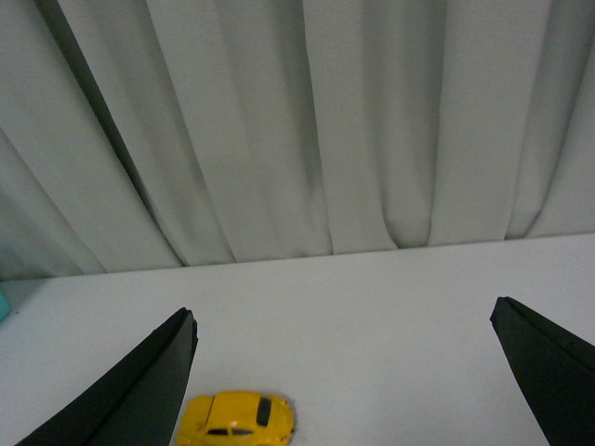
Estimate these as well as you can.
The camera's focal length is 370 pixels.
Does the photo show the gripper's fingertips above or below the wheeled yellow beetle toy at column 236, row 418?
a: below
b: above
b
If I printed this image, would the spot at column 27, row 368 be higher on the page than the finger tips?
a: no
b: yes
a
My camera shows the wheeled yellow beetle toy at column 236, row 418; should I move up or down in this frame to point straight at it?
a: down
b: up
a
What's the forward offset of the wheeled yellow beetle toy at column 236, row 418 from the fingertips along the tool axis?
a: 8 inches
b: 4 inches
b
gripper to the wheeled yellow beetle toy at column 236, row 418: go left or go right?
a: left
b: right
a
